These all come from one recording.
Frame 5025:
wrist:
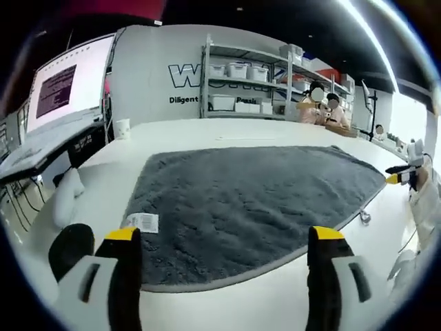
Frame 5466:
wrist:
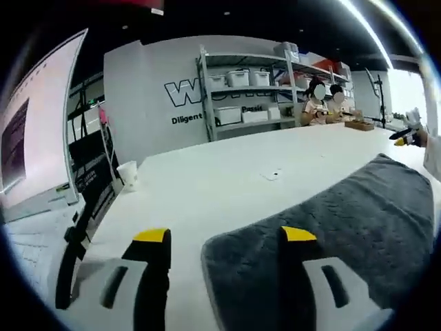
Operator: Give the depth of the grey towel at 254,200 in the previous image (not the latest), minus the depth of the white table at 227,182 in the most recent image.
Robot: -16.7 centimetres
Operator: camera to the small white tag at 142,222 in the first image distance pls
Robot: 15.0 centimetres
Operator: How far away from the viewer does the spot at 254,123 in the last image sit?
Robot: 219.5 centimetres
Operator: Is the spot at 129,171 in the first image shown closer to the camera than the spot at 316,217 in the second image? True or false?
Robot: false
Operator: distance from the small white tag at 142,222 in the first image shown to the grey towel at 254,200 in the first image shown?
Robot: 15.9 centimetres
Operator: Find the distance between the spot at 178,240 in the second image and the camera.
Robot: 20.9 centimetres
